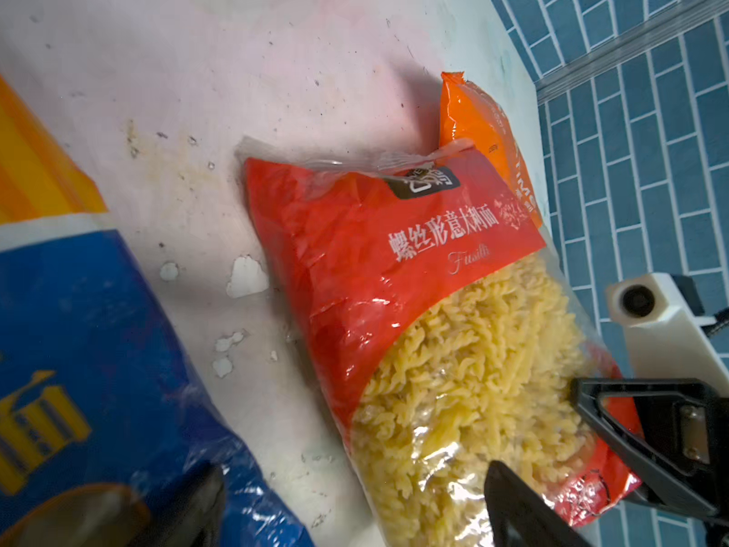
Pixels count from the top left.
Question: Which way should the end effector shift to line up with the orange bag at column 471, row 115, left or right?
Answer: right

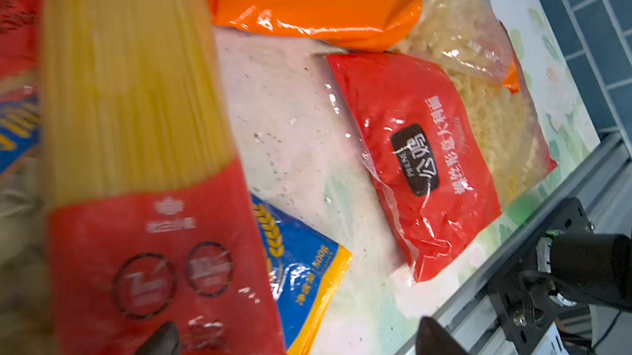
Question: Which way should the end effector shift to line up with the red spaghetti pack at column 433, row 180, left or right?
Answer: right

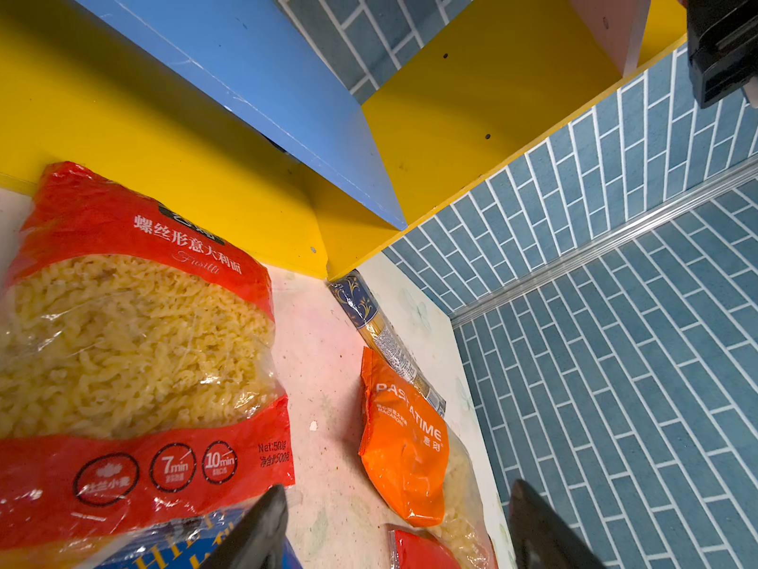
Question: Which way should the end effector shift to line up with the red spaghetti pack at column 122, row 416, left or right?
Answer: left

